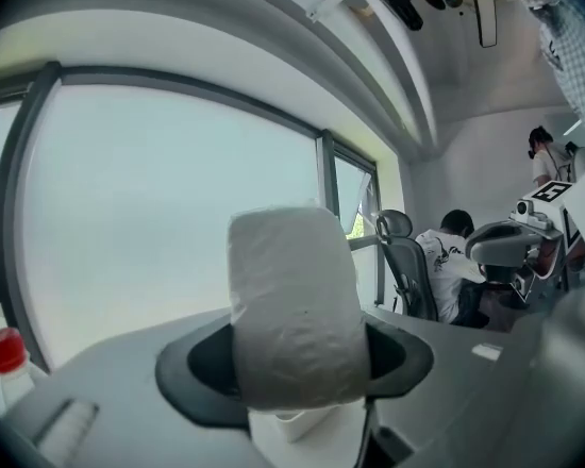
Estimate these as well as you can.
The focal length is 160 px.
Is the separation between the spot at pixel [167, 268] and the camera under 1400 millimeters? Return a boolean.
True
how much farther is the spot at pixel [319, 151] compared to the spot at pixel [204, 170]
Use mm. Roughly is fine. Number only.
488
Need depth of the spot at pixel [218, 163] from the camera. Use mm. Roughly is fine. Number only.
726
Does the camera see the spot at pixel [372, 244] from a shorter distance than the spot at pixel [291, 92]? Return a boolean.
False
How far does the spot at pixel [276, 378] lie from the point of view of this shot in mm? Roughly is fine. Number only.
70
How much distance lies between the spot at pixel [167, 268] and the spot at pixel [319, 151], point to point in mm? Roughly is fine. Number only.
1240
